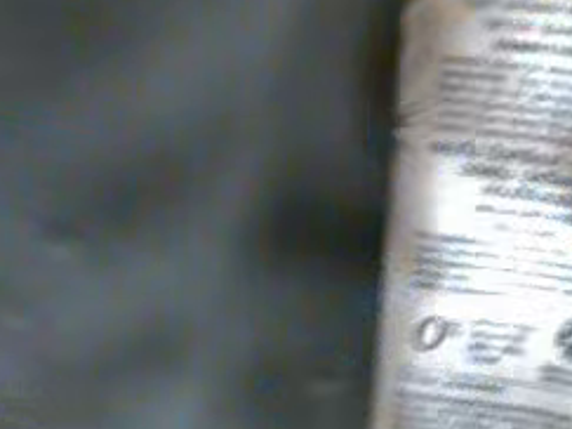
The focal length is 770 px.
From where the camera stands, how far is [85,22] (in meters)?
0.149

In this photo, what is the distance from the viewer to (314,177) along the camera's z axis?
0.155 m

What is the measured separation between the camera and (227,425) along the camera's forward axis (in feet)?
0.533

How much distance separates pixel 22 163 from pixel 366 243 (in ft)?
0.216

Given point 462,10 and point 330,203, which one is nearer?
point 462,10

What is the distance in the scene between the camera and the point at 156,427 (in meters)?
0.162

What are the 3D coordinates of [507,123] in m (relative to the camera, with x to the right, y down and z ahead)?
(0.037, -0.015, 0.123)

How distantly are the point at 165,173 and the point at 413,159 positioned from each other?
5.0 centimetres

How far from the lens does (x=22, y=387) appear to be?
0.159 metres

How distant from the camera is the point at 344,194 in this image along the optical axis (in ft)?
0.512

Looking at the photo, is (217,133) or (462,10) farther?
(217,133)

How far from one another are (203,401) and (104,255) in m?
0.035

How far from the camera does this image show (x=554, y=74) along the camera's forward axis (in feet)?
0.395

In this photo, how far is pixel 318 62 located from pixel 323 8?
1.0 centimetres

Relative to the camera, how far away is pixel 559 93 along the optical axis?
12.0 cm

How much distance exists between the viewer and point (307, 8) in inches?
5.93

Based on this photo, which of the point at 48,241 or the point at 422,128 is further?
the point at 48,241

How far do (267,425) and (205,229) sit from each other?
4.3 centimetres

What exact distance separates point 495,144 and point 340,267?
0.047 meters

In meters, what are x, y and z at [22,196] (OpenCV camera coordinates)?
(-0.047, -0.003, 0.154)

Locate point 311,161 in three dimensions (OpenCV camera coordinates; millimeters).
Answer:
(6, -11, 155)
